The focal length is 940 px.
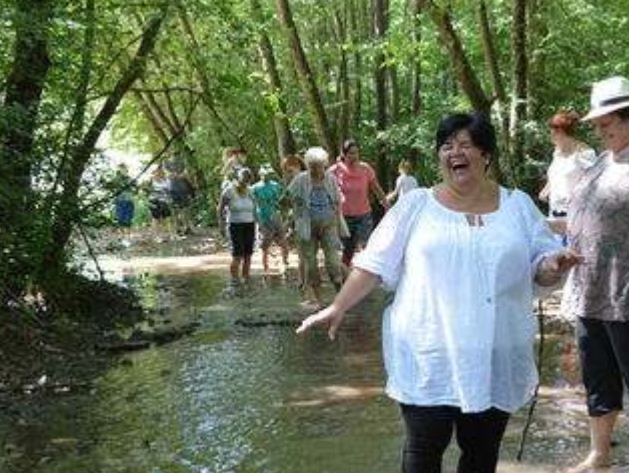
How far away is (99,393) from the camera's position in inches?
316

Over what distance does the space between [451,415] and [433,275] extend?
24.7 inches

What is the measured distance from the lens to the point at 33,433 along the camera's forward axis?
6782mm

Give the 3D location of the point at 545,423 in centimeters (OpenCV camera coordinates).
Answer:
(164, 133, 650)

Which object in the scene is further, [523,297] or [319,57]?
[319,57]

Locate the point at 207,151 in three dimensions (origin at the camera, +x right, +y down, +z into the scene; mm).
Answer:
(-3875, -3060, 34786)

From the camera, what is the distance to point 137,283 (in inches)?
602

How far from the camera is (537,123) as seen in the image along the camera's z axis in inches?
828

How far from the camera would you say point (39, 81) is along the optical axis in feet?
33.9

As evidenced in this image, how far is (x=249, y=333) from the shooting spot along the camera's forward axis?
1095 cm

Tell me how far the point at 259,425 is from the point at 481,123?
3556 millimetres

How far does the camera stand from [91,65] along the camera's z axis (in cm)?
1077

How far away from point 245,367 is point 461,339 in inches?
207

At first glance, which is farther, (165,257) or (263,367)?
(165,257)

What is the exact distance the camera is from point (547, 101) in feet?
77.8

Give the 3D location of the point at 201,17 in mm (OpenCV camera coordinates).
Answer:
(-1350, -2624, 11632)

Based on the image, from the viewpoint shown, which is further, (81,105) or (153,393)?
(81,105)

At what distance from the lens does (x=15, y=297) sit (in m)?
10.2

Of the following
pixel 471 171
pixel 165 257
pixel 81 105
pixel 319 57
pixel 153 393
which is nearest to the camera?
pixel 471 171

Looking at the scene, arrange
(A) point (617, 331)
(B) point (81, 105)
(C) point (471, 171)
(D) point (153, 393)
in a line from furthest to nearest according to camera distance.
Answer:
(B) point (81, 105) > (D) point (153, 393) > (A) point (617, 331) > (C) point (471, 171)

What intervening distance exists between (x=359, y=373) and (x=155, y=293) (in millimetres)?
6969

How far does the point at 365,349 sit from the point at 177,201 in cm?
1578

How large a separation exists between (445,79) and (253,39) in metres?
27.4
